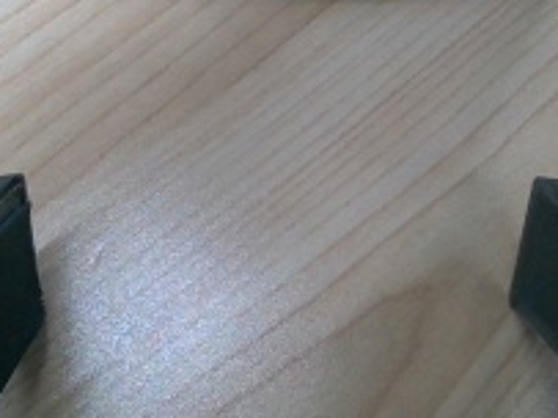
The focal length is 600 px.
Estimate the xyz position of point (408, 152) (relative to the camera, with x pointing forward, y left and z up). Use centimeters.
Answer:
(11.8, -2.5, 1.1)

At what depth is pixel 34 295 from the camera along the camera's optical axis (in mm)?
90

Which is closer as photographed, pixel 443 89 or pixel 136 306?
pixel 136 306

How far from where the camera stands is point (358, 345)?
0.331 feet

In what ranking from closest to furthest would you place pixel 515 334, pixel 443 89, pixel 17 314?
pixel 17 314
pixel 515 334
pixel 443 89

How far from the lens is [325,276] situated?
106 millimetres

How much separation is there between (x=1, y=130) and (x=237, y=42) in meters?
0.051

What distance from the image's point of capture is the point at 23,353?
90mm

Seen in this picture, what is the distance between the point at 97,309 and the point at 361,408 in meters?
0.047

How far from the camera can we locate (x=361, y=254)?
0.108 meters

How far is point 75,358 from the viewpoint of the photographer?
9.6 cm

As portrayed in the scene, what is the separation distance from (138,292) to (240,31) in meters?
0.061

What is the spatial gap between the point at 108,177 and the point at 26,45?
0.122 feet

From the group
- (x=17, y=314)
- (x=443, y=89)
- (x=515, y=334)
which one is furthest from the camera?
(x=443, y=89)

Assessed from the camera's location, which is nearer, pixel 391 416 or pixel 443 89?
pixel 391 416

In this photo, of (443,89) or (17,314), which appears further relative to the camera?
(443,89)

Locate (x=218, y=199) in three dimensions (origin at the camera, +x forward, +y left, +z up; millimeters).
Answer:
(110, 11, 2)

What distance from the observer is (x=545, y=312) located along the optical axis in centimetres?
9.0

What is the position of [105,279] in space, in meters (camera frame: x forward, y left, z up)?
(0.102, 0.030, -0.012)

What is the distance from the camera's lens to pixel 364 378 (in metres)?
0.099

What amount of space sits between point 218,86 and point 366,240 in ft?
0.142

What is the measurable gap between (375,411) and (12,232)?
6.2 cm

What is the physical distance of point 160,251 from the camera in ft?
0.345
